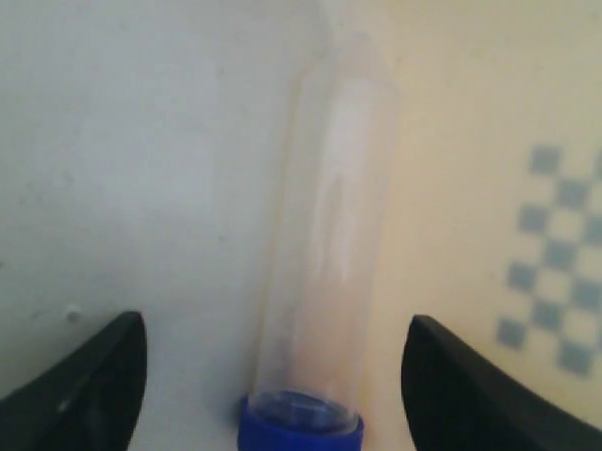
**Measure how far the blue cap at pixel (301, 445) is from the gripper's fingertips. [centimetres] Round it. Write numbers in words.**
two centimetres

